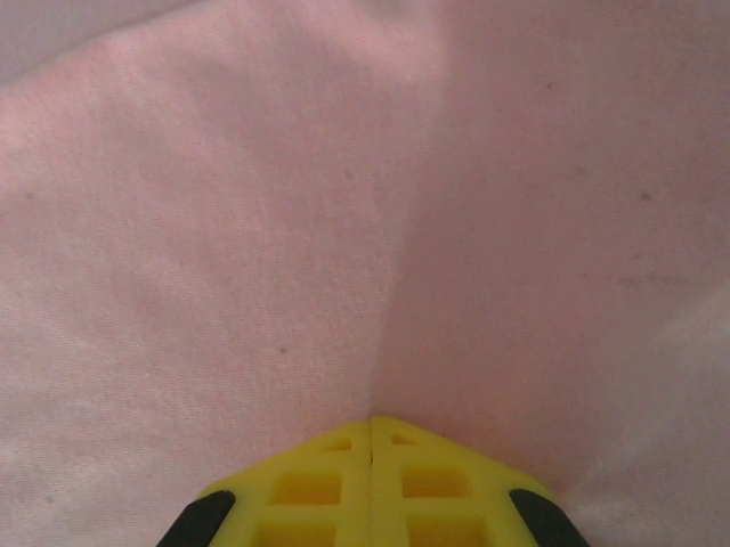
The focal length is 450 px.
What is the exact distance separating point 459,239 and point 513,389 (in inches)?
1.28

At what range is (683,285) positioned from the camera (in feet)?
0.275

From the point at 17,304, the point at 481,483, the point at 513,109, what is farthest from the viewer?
the point at 17,304

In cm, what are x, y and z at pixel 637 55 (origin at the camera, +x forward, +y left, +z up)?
(8.1, -5.0, 4.0)

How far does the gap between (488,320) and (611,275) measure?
0.082 ft

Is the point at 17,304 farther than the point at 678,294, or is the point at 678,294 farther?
the point at 17,304

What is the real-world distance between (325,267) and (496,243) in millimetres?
35

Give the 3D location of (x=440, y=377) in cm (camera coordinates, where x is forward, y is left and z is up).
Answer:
(9.2, -1.5, -2.2)

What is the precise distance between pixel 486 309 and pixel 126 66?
9.3cm

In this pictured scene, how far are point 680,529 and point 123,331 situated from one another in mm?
125

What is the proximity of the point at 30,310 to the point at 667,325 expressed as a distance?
0.140 m

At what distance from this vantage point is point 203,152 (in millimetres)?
95

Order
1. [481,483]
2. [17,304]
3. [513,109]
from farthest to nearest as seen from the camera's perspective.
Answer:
[17,304], [513,109], [481,483]

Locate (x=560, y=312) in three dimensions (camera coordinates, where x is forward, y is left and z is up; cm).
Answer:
(8.8, -3.8, -0.8)

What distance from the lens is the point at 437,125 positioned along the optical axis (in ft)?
0.288

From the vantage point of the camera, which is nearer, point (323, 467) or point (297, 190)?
point (323, 467)

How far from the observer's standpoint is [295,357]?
3.80 inches

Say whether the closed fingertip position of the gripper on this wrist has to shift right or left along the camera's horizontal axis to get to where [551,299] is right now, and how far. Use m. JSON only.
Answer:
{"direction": "right", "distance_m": 0.035}

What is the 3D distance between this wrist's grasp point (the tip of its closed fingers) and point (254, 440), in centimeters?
2.7

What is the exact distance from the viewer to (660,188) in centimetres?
8.3

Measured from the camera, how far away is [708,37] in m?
0.079

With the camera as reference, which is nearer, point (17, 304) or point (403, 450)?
point (403, 450)

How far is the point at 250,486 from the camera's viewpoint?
6.6 cm

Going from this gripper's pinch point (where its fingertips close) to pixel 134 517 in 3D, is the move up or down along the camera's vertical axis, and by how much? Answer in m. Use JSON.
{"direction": "down", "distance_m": 0.024}

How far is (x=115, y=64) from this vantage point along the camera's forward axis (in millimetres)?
96

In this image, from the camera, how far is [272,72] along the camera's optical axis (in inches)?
3.59

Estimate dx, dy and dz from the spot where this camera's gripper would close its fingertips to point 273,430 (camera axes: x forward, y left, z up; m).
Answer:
(0.006, 0.022, 0.001)
